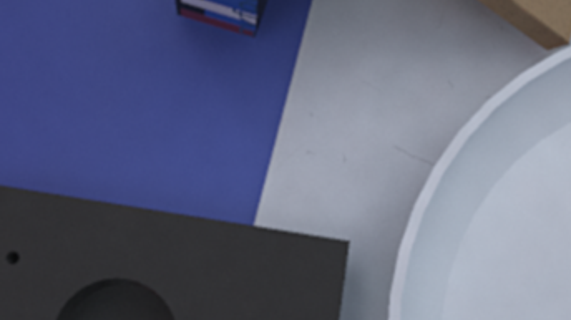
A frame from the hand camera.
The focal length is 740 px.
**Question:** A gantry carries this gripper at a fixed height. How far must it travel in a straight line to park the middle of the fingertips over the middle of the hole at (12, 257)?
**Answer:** 3.1 inches

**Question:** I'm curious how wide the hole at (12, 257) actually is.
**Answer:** 0.2 inches

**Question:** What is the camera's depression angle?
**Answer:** 72°

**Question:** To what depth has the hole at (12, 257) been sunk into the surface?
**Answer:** 0.3 inches

